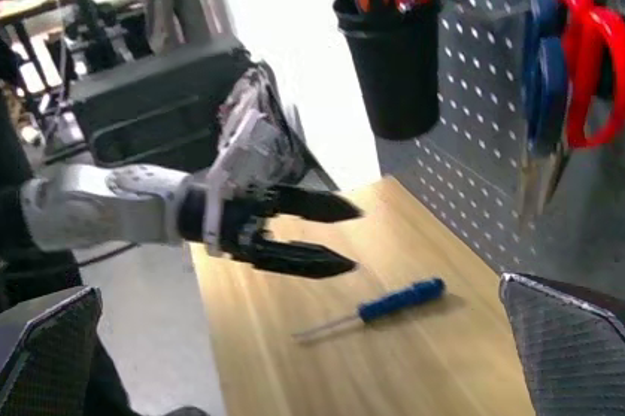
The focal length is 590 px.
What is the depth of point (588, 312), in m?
0.078
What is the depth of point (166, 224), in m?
0.481
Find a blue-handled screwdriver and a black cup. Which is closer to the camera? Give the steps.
Blue-handled screwdriver: at (427, 291), depth ≈ 54.9 cm
Black cup: at (394, 46), depth ≈ 41.9 cm
Compare the depths: 41.9 < 54.9
Answer: black cup
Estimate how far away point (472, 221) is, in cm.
57.9
